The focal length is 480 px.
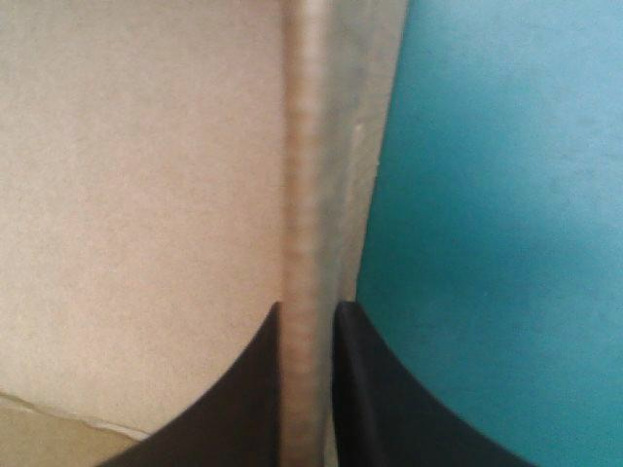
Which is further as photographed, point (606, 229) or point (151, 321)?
point (151, 321)

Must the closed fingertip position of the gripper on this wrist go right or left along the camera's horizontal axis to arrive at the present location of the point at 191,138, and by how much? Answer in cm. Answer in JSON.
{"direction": "left", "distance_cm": 4.2}

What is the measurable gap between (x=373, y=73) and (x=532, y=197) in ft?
0.19

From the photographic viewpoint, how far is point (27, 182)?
0.19 meters

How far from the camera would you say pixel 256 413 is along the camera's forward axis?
0.237 feet

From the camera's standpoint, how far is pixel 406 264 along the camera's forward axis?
0.499ft

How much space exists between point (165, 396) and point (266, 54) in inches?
5.30

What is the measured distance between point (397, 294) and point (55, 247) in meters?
0.13

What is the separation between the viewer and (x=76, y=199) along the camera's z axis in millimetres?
184

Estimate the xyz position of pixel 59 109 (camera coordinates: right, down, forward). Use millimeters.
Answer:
(-91, -37, 176)

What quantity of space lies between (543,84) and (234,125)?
93mm

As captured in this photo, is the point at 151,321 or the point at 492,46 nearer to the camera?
the point at 492,46

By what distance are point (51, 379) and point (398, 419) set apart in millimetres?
184

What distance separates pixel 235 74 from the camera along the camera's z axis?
0.509 ft

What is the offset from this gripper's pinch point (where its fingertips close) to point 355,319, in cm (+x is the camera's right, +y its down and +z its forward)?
(0.9, -0.8, -1.5)

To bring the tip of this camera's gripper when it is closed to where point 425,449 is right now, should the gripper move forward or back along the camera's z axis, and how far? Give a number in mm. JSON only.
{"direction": "back", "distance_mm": 59}

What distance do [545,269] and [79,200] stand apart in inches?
6.40

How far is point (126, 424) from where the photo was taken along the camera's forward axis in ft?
0.65

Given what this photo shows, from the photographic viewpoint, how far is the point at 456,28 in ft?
0.44

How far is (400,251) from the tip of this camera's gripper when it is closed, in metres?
0.04

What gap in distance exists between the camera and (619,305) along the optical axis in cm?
13.6

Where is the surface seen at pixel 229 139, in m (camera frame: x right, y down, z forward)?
(-0.027, -0.024, 0.161)

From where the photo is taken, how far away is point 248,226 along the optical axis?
0.17 m

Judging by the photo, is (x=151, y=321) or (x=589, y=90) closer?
(x=589, y=90)

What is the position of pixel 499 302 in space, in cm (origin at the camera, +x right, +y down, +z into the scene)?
(5.7, 2.8, 14.6)
